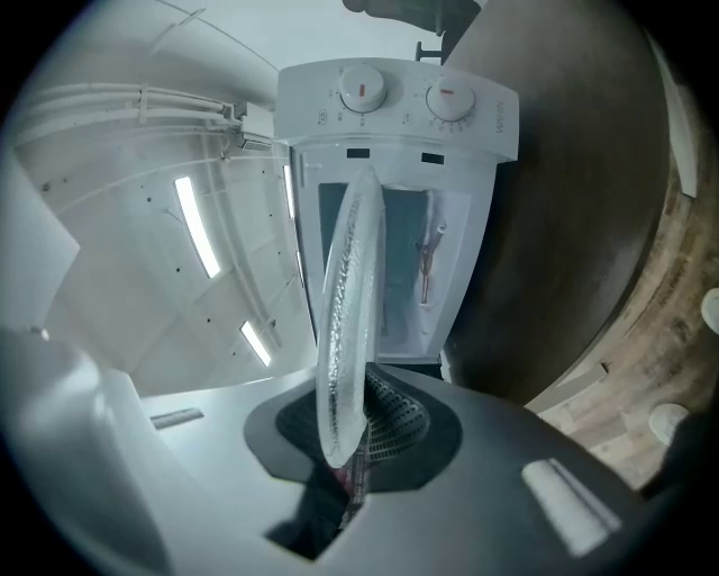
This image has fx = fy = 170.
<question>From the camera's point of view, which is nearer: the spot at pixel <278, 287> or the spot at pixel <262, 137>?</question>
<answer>It's the spot at pixel <262, 137>.</answer>
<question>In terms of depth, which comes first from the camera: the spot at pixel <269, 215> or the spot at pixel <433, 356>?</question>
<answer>Going with the spot at pixel <433, 356>.</answer>
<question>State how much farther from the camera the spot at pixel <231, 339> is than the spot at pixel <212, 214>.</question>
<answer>Looks like 0.75 meters.</answer>
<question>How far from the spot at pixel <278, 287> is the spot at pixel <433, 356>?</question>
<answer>Just about 5.02 meters.</answer>
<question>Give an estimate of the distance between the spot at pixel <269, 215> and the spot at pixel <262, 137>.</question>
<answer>Looks like 1.88 meters.</answer>
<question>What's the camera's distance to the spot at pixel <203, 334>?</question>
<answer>2.27 meters, roughly.</answer>
